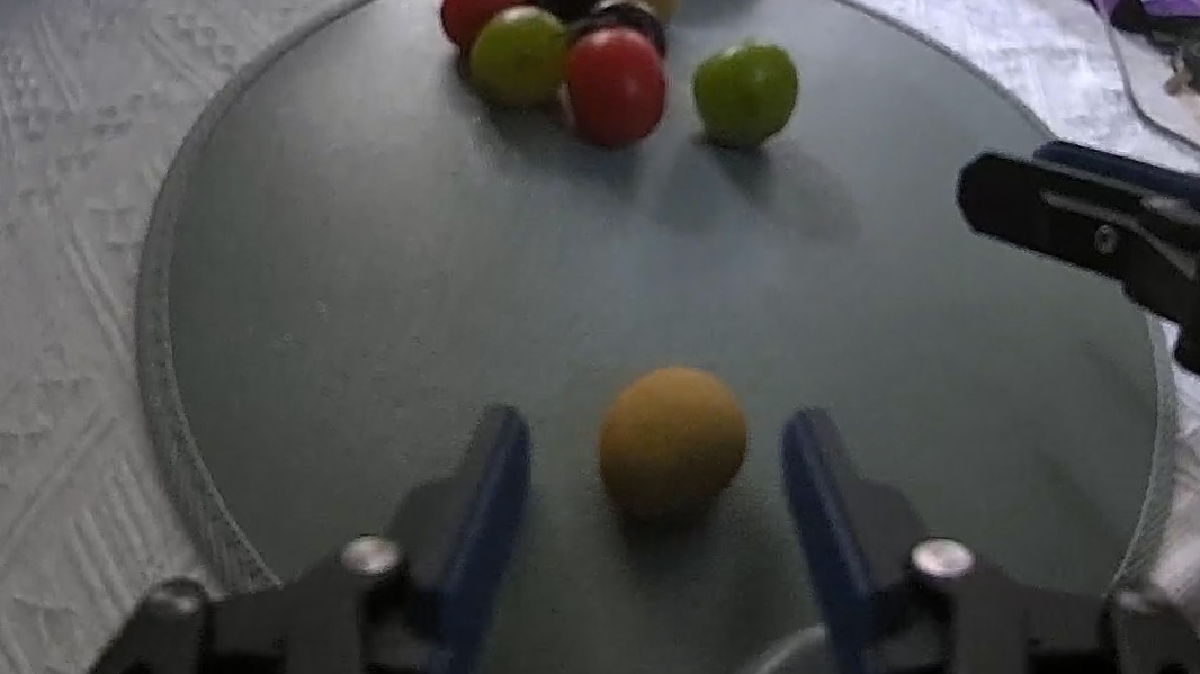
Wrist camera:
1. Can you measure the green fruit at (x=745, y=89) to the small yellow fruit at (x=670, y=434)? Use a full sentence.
The direct distance between the green fruit at (x=745, y=89) and the small yellow fruit at (x=670, y=434) works out to 11.0 centimeters.
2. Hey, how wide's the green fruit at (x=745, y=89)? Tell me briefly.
The green fruit at (x=745, y=89) is roughly 3.1 centimeters across.
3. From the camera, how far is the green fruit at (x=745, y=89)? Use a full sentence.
In camera coordinates, the green fruit at (x=745, y=89) has a depth of 18.7 centimeters.
